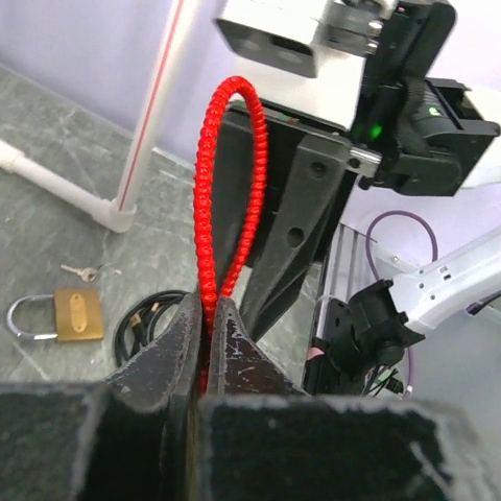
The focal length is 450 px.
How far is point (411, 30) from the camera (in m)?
0.231
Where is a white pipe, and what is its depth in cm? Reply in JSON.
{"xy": [170, 52], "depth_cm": 42.1}
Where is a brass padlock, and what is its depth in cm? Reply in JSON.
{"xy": [78, 324], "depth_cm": 50.4}
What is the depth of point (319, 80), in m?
0.200
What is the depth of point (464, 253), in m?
0.480
